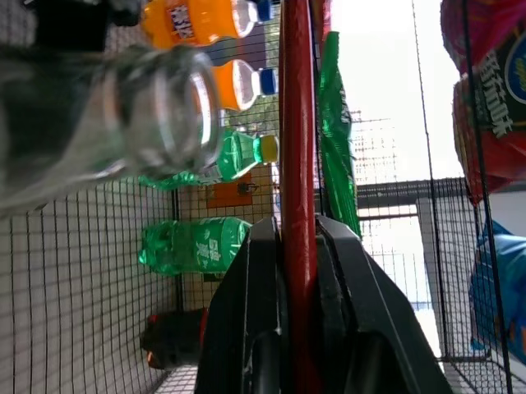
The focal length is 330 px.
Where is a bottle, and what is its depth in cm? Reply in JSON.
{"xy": [203, 245], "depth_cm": 33.8}
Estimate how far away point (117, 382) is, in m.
0.304
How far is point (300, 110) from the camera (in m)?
0.067
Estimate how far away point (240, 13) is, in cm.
36.5
